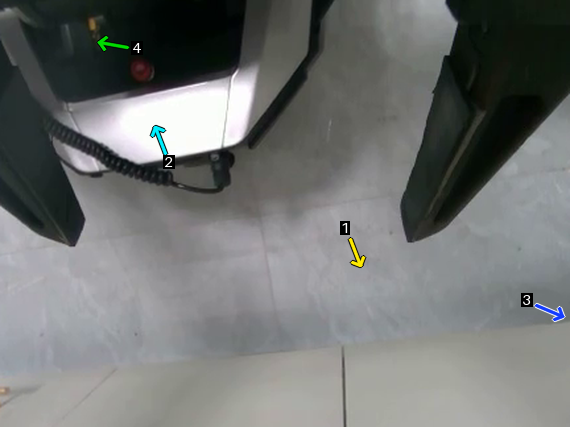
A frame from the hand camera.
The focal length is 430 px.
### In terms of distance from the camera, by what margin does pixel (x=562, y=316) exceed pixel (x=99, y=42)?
20.6 cm

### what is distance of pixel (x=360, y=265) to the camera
79.0 cm

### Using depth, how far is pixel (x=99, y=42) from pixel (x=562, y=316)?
85.3 cm

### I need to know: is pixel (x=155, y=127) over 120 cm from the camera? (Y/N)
N

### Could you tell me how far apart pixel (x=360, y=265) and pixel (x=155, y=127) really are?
44.2 cm

